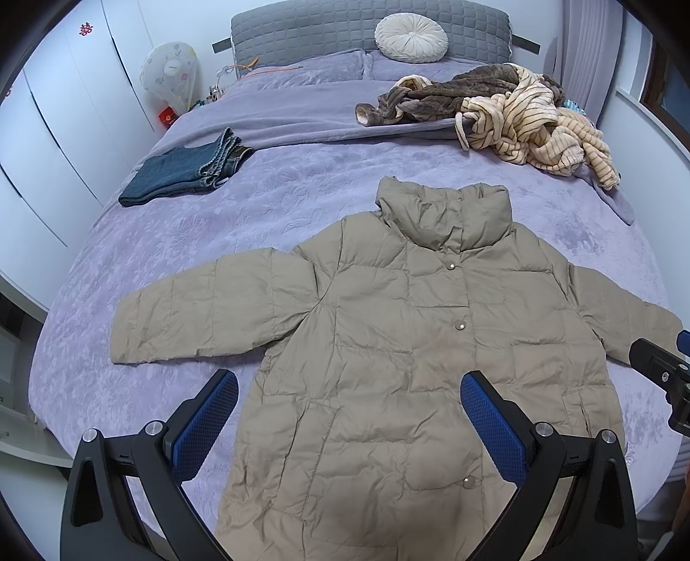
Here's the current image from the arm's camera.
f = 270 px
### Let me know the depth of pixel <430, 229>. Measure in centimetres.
39.1 cm

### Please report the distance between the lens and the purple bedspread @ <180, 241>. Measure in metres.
0.471 m

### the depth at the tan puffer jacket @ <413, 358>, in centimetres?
32.5 cm

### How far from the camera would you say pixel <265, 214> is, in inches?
19.4 in

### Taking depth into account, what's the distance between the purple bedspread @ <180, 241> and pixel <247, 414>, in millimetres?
384 mm

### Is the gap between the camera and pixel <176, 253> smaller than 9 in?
No

